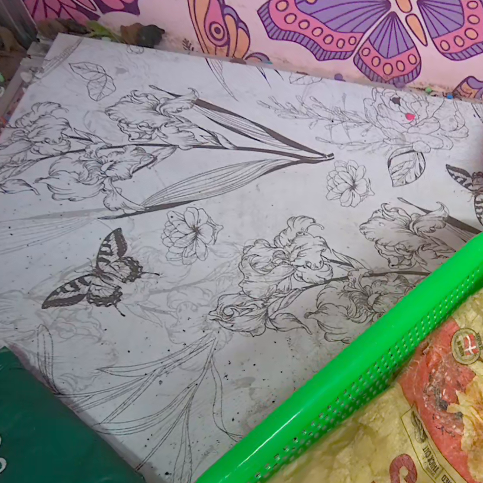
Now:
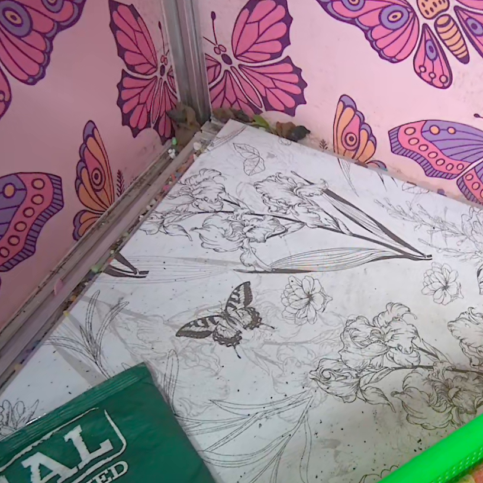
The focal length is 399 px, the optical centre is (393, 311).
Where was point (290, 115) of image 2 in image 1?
[134, 13]
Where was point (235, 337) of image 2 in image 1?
[115, 294]
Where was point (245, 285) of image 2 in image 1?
[115, 233]
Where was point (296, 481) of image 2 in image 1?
[211, 429]
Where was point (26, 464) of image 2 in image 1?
out of view
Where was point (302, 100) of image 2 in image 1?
out of view
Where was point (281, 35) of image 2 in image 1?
out of view
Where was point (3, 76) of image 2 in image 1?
out of view
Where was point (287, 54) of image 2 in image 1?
out of view
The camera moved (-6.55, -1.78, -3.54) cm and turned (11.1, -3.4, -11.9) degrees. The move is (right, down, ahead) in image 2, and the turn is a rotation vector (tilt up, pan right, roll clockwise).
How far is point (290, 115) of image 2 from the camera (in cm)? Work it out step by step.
Match in image 1: (134, 13)
Lens distortion: small, but non-square pixels can throw off triangulation
Depth ≈ 58.3 cm
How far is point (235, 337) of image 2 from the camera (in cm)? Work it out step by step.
Match in image 1: (115, 294)
Lens distortion: small
With the camera's turn undone = (115, 294) rotated by (-11.1, 3.4, 11.9) degrees = (151, 318)
Disparity in x = 151 − 235 = -84 px
Pixels from centre = 151 − 393 = -242 px
Depth = (focal length × move right − pixels from centre × move ahead) / disparity = (399 × (-6.55) − (-242) × (-3.54)) / (-84) = (-2613.45 − 856.68) / (-84) = -3470.13 / (-84) = 41.3 cm
